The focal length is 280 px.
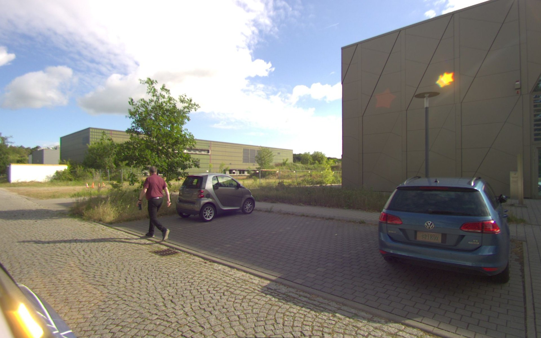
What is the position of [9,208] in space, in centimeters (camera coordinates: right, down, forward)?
(-1165, 178, 1274)

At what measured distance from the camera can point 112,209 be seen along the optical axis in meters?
9.97

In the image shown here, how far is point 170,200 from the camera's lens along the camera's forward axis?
6.97 meters

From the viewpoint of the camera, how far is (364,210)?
10.7 meters

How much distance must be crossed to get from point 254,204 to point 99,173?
133 feet

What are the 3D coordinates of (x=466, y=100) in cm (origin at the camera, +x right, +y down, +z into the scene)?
(1067, -347, 1496)

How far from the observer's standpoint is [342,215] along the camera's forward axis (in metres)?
9.72

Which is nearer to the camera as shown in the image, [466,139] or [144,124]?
[144,124]

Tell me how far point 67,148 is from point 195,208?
238ft

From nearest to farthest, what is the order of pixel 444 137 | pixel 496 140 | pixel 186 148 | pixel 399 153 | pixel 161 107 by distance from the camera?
pixel 161 107 < pixel 186 148 < pixel 496 140 < pixel 444 137 < pixel 399 153

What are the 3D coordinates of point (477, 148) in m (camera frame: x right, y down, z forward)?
(10.99, -0.99, 14.62)

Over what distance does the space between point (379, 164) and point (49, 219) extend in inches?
670

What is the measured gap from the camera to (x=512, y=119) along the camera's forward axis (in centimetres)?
1372

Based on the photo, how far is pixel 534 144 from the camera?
13200 millimetres

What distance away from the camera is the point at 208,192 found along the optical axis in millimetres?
9212

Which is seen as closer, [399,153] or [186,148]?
[186,148]

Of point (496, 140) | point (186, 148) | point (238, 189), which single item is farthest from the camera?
point (496, 140)

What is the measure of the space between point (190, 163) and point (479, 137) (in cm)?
1488

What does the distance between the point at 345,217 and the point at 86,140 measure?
6179 cm

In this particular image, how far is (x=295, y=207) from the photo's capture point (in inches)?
471

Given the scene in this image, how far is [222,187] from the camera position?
31.8 feet

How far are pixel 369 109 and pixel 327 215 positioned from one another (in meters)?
11.2

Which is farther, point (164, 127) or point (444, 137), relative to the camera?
point (444, 137)
